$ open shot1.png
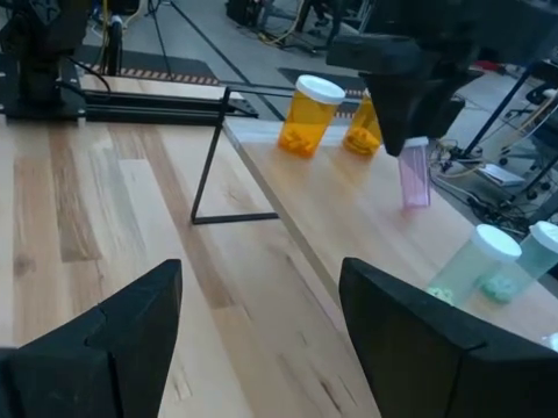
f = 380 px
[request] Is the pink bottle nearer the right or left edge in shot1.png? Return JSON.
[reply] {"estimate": "right"}
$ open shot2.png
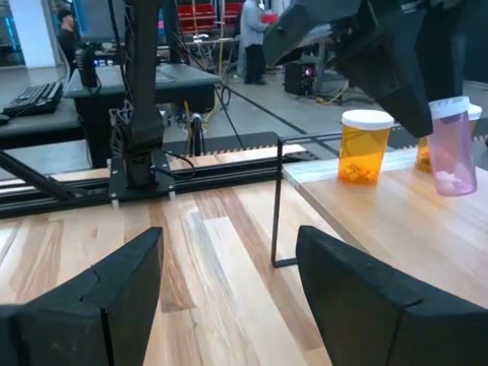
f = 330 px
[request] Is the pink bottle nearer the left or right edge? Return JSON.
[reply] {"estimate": "right"}
